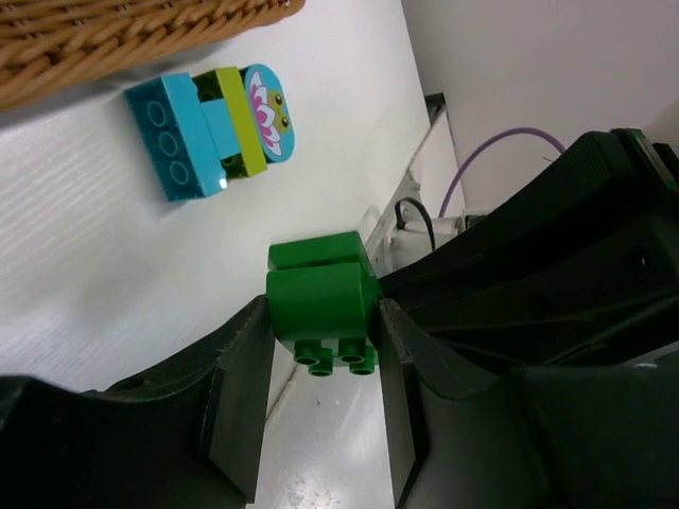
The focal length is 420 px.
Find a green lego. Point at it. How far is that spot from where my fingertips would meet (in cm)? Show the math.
Where the fingertips would meet: at (324, 306), depth ≈ 14.9 cm
Green lego: at (324, 292), depth ≈ 13.1 cm
Forward = object depth - fingertip depth = 13.1 - 14.9 = -1.8 cm
Right of the fingertips ≈ 0.1 cm
Down from the fingertips ≈ -0.7 cm
Distance = √(forward² + right² + down²) = √((-1.8)² + 0.1² + (-0.7)²) = 1.9 cm
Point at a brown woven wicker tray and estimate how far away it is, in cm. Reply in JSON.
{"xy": [57, 42], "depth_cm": 13.8}
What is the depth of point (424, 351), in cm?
9.3
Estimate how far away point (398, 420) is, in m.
0.105
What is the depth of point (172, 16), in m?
0.177
